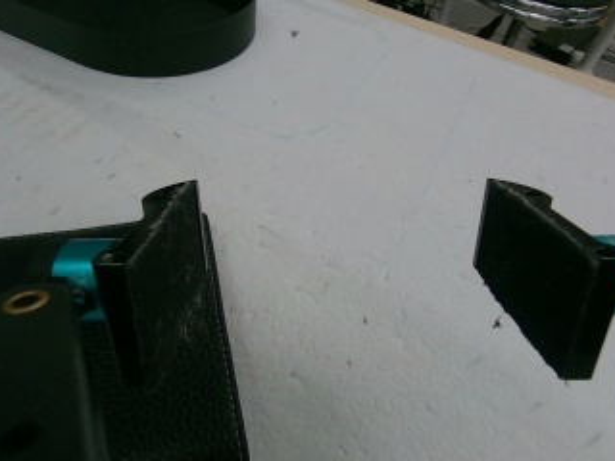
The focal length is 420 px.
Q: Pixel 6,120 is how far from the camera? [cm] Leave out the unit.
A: 23.5
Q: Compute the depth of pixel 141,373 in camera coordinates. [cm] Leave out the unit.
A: 7.8
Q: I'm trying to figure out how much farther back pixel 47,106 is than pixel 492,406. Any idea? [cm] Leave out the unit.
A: 8.5
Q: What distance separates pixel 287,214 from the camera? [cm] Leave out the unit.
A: 21.3
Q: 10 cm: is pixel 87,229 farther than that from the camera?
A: yes
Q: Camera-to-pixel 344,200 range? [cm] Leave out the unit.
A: 22.3
